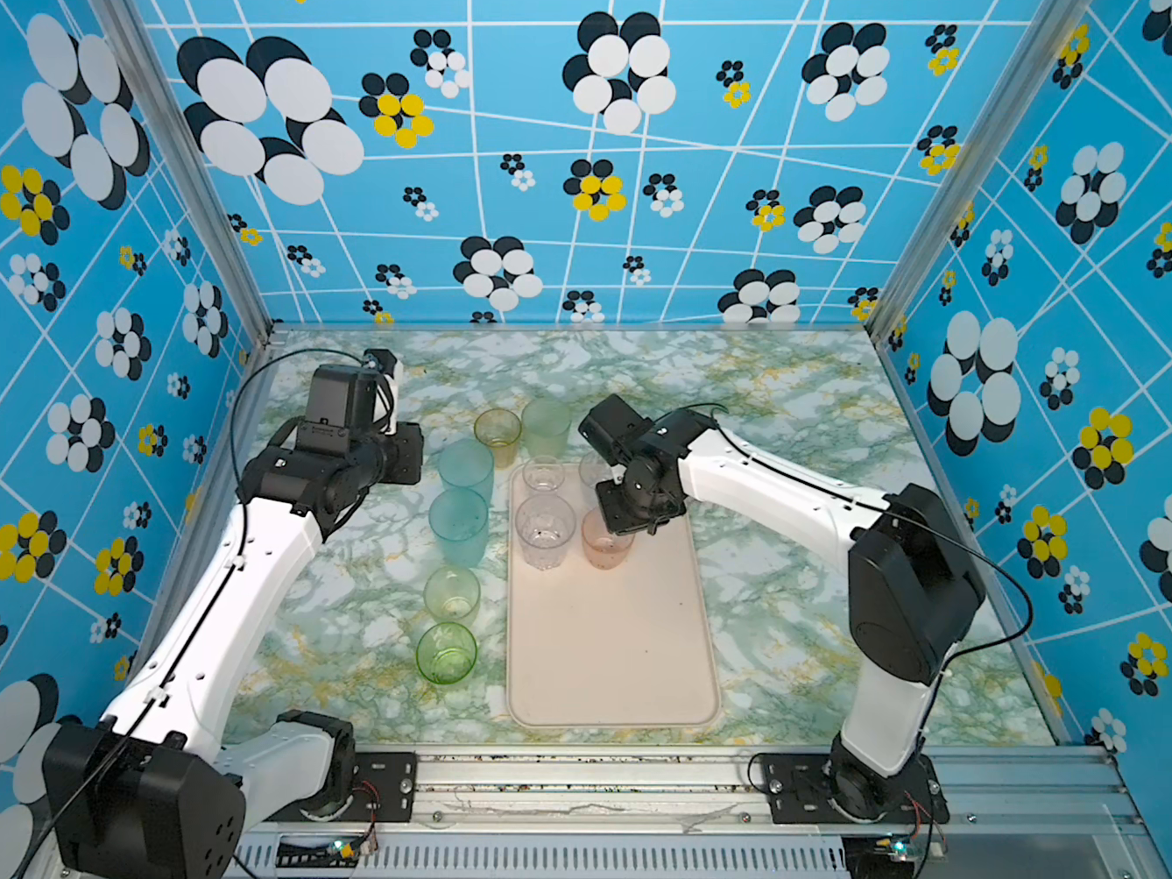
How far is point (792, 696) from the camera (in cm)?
81.9
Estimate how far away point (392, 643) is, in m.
0.863
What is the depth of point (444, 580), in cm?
84.1
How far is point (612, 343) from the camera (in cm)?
121.5
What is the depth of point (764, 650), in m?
0.860
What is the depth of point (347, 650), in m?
0.858
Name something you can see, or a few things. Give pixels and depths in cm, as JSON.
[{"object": "large clear plastic cup", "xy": [544, 528], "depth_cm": 95.0}, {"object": "amber yellow plastic cup", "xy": [499, 428], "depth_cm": 103.4}, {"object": "pale green plastic cup", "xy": [450, 593], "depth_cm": 89.7}, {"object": "bright green plastic cup", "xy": [446, 653], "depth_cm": 85.3}]
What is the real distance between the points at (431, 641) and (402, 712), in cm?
10.0
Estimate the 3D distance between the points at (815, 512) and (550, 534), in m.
0.491
